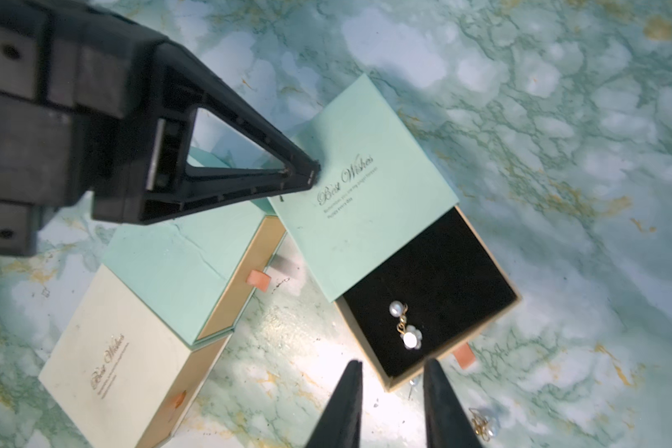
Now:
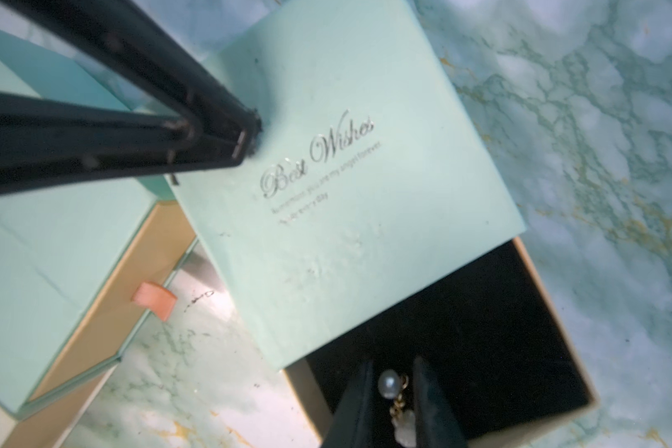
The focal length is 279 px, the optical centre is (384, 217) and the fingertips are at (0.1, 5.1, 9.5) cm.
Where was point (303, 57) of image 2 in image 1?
[335, 131]
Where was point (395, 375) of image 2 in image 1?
[399, 303]
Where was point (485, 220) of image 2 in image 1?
[435, 199]
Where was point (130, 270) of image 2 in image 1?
[249, 258]
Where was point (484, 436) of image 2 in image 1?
[458, 333]
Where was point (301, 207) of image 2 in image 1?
[339, 207]
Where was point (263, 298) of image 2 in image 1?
[321, 260]
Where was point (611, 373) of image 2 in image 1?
[558, 303]
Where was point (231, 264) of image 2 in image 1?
[304, 243]
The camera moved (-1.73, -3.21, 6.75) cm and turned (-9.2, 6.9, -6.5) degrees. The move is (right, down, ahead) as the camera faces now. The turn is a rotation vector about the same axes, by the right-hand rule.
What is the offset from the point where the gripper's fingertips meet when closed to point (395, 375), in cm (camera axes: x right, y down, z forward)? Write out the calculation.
Same point in image 1: (399, 303)
Lens distortion: small
Without the rotation = (399, 303) rotated by (9.2, -6.9, 6.5) degrees = (358, 255)
Shift in y = 255 - 375 = -120 px
Pixels from centre = 255 - 217 = 38 px
Depth = (focal length * move down - pixels from centre * move ahead) / shift = (279 * (-3.21) - 38 * 6.75) / (-120) = (-895.59 - 256.5) / (-120) = -1152.09 / (-120) = 9.6 cm
Right of the camera: about 0.4 cm
Down from the camera: about 5.1 cm
From the fingertips = (right, down, depth) - fingertips = (0.4, 5.1, 9.6) - (0.1, 5.1, 9.5) = (0.3, 0.0, 0.1) cm
Would the fingertips close on that exact spot? yes
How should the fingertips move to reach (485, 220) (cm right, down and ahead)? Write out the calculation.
Same point in image 1: (435, 199)
Lens distortion: small
Without the rotation = (435, 199) rotated by (9.2, -6.9, 6.5) degrees = (406, 158)
Shift in x = 406 - 485 = -79 px
Pixels from centre = 406 - 384 = 22 px
Depth = (focal length * move right - pixels from centre * move ahead) / shift = (279 * (-1.73) - 22 * 6.75) / (-79) = (-482.67 - 148.5) / (-79) = -631.17 / (-79) = 8.0 cm
Right of the camera = (x - centre x) * depth / focal length = (485 - 384) * 8.0 / 279 = 2.9 cm
Down from the camera = (y - centre y) * depth / focal length = (220 - 217) * 8.0 / 279 = 0.1 cm
From the fingertips = (right, down, depth) - fingertips = (2.9, 0.1, 8.0) - (0.1, 5.1, 9.5) = (2.8, -5.0, -1.5) cm
Would the fingertips close on that exact spot? no
